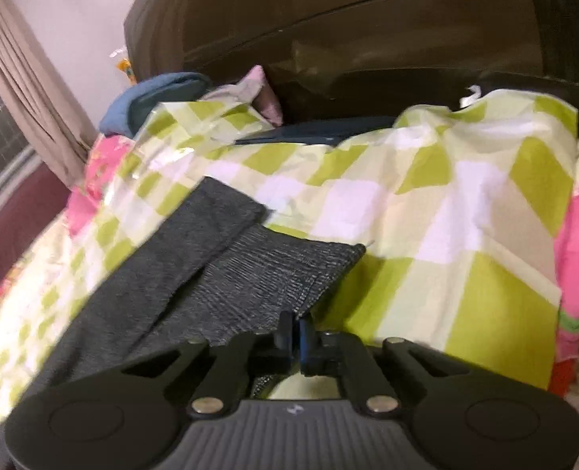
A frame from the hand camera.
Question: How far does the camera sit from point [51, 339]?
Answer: Its depth is about 33.6 centimeters.

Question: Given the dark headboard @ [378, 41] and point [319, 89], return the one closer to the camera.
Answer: The dark headboard @ [378, 41], I think.

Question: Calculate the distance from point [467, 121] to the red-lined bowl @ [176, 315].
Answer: I can't answer that: there isn't a red-lined bowl in the photo.

